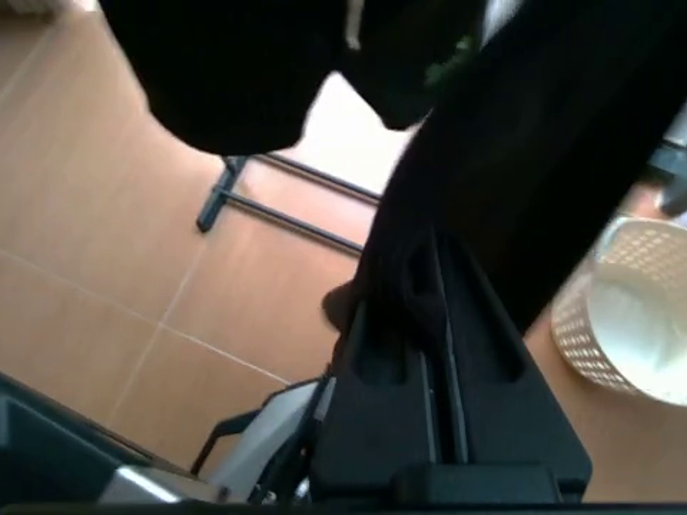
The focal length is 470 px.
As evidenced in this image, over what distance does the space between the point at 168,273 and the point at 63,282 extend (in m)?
0.304

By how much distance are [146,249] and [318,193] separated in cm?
53.5

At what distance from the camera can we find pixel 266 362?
1334mm

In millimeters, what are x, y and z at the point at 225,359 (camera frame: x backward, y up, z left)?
(-1345, -288, 325)

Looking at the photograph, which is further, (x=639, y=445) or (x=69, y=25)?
(x=69, y=25)

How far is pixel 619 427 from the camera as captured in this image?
3.832ft

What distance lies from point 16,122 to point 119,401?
94.9 centimetres

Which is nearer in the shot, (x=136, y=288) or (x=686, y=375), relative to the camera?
(x=686, y=375)

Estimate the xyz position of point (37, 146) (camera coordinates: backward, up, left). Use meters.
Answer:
(-1.541, 0.346, 0.946)

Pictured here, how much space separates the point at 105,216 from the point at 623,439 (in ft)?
5.264

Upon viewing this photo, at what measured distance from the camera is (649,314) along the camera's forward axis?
118.2 cm

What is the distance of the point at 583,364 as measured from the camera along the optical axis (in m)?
1.105

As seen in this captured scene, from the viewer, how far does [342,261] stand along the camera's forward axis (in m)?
1.389

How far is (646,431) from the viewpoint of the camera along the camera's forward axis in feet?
3.800

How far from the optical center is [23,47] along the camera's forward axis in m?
1.617

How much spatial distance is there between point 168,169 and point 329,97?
1.815 ft

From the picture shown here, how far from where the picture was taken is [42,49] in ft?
5.296

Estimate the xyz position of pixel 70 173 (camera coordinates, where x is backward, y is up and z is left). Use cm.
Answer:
(-151.5, 25.8, 83.3)

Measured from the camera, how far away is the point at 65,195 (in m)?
1.499

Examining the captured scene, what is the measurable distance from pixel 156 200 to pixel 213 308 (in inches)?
15.12

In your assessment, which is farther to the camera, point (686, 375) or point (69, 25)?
point (69, 25)
